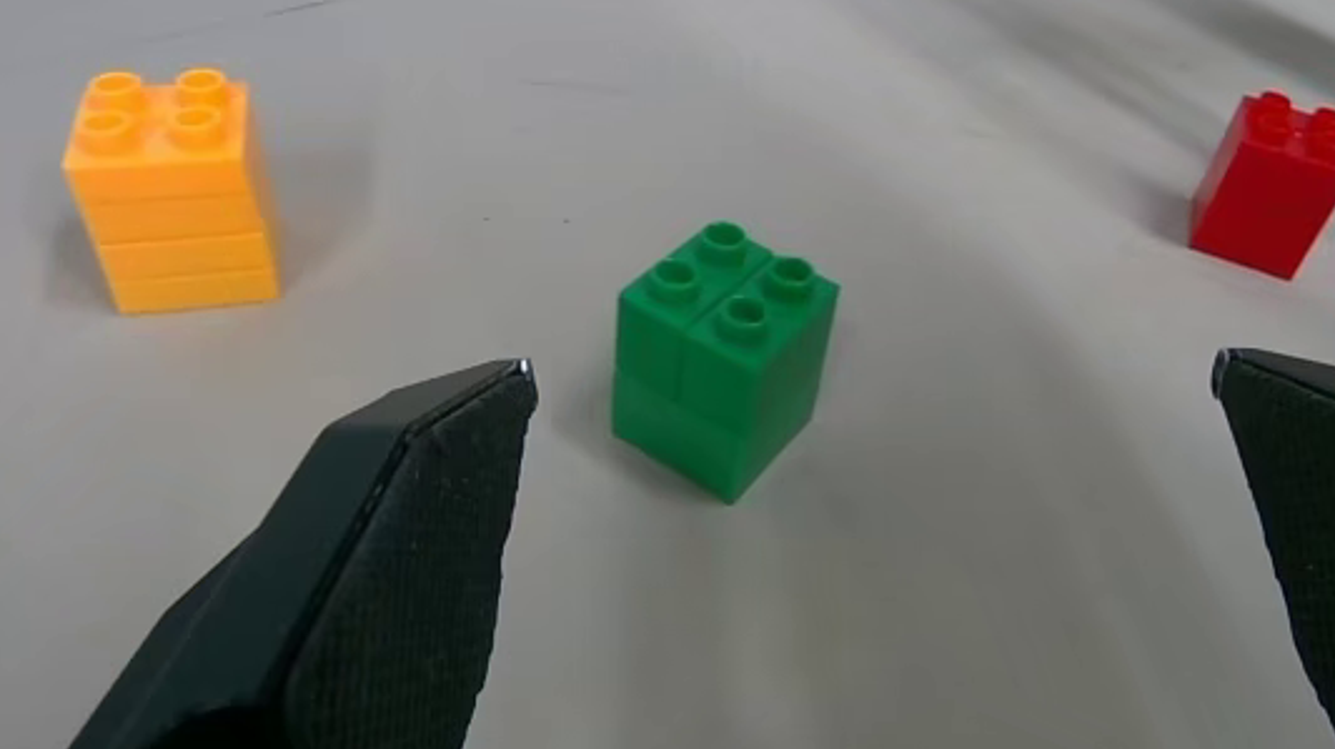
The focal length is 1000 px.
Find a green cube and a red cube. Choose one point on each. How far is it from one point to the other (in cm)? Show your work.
Green cube: pixel (727, 324), depth ≈ 18.0 cm
Red cube: pixel (1278, 176), depth ≈ 27.0 cm
Offset in the image plane ≈ 15.0 cm
Depth offset = 27.0 - 18.0 = 9.0 cm
Straight-line distance = √(offset in the image plane² + depth offset²) = √(15.0² + 9.0²) = 17.5 cm
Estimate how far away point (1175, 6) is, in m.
0.444
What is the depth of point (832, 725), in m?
0.165
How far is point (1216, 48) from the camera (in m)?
0.410
